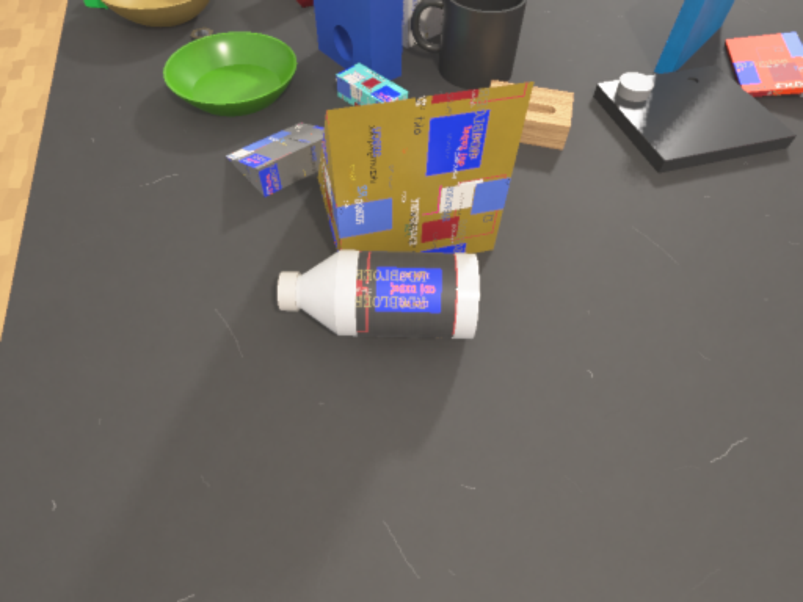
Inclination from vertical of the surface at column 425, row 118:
0 degrees
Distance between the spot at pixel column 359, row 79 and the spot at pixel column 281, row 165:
16.0 centimeters
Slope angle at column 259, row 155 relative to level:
24 degrees
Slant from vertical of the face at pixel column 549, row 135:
0 degrees
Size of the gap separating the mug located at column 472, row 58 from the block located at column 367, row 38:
2.4 centimeters
